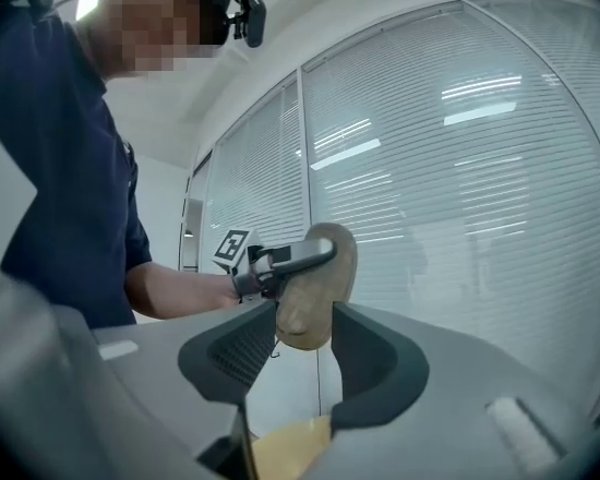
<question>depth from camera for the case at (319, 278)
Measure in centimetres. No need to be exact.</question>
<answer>It's 19 cm away.</answer>
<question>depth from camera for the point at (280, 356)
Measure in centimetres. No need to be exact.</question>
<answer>It's 69 cm away.</answer>
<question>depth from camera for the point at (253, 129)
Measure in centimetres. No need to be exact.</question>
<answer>It's 102 cm away.</answer>
